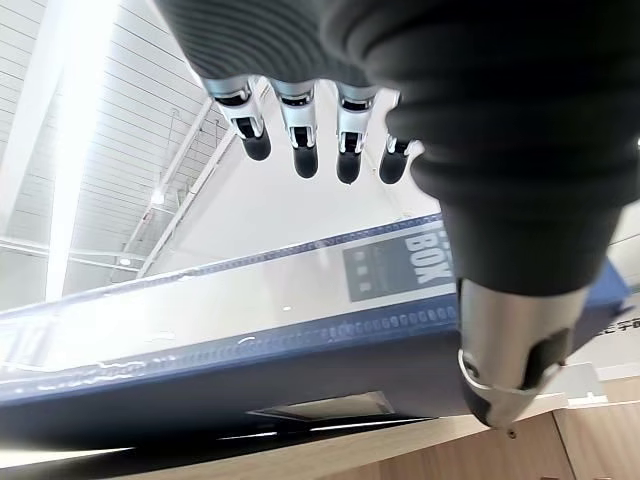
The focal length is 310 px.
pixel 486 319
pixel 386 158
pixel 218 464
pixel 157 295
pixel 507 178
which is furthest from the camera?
pixel 386 158

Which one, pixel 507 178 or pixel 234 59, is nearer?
pixel 507 178

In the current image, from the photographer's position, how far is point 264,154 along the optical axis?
17.3 centimetres

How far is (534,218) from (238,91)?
0.341 ft

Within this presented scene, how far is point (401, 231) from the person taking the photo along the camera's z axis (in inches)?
4.49

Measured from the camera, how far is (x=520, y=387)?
0.08 m

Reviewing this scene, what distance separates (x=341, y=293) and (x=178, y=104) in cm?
172.0

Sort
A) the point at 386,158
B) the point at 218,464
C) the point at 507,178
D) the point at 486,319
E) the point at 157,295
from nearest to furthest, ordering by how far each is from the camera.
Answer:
the point at 507,178 < the point at 486,319 < the point at 218,464 < the point at 157,295 < the point at 386,158

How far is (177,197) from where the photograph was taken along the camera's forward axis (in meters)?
1.90

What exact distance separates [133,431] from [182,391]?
6.8 centimetres

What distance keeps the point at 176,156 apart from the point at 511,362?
1915mm

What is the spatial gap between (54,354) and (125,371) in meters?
0.04

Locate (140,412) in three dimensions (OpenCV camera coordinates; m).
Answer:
(-0.076, 0.063, 0.130)

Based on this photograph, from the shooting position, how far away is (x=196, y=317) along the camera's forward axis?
0.11m

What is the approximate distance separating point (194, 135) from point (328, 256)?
1.79 metres

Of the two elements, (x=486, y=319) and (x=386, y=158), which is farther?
(x=386, y=158)

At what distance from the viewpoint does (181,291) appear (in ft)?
0.40

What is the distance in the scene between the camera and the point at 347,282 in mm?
104

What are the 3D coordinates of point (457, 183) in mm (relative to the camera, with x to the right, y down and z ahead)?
(24, -14, 57)

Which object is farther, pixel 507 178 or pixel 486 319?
pixel 486 319

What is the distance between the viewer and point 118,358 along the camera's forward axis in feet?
0.36

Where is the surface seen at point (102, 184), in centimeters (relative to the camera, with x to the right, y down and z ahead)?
(-118.0, -38.6, 166.5)

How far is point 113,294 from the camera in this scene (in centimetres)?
13.6
